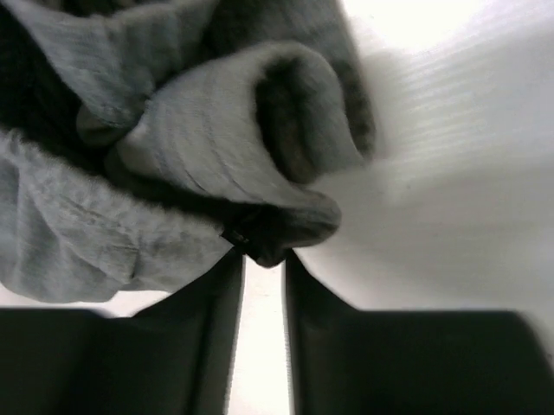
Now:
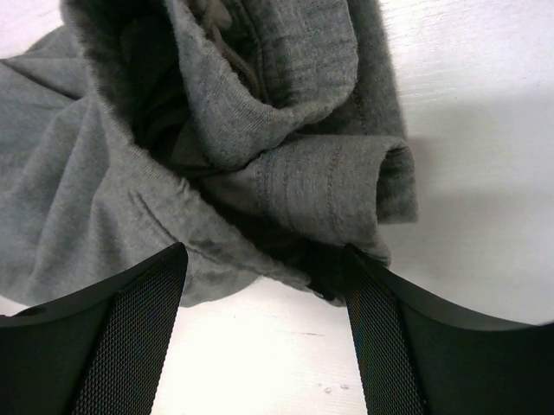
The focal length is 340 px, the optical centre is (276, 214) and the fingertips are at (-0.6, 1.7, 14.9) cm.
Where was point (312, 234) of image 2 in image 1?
[221, 194]
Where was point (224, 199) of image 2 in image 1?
[132, 165]
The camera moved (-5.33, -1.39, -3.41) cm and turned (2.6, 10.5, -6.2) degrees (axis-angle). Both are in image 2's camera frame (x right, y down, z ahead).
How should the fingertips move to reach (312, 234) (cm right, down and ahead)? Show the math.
In image 1: (221, 194)
Lens distortion: small
Without the rotation = (221, 194) rotated by (-2.6, -10.5, 6.2) degrees = (156, 199)
Parallax in x = 156 - 312 = -156 px
Pixels from centre = 156 - 276 = -120 px
Depth = (focal length * move right - pixels from centre * move ahead) / parallax = (340 * (-5.33) - (-120) * (-3.41)) / (-156) = (-1812.2 - 409.2) / (-156) = -2221.4 / (-156) = 14.2 cm
Right of the camera = (x - centre x) * depth / focal length = (312 - 276) * 14.2 / 340 = 1.5 cm
Down from the camera = (y - centre y) * depth / focal length = (234 - 214) * 14.2 / 340 = 0.8 cm
From the fingertips = (right, down, depth) - fingertips = (1.5, 0.8, 14.2) - (-0.6, 1.7, 14.9) = (2.1, -0.9, -0.7) cm
Between the fingers? maybe
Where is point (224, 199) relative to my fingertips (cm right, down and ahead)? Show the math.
In image 1: (132, 165)
Lens distortion: small
Without the rotation = (132, 165) rotated by (-2.6, -10.5, 6.2) degrees = (59, 156)
Parallax in x = 59 - 224 = -165 px
Pixels from centre = 59 - 276 = -217 px
Depth = (focal length * move right - pixels from centre * move ahead) / parallax = (340 * (-5.33) - (-217) * (-3.41)) / (-165) = (-1812.2 - 739.97) / (-165) = -2552.17 / (-165) = 15.5 cm
Right of the camera = (x - centre x) * depth / focal length = (224 - 276) * 15.5 / 340 = -2.4 cm
Down from the camera = (y - centre y) * depth / focal length = (199 - 214) * 15.5 / 340 = -0.7 cm
From the fingertips = (right, down, depth) - fingertips = (-2.4, -0.7, 15.5) - (-0.6, 1.7, 14.9) = (-1.8, -2.4, 0.6) cm
Between the fingers? no
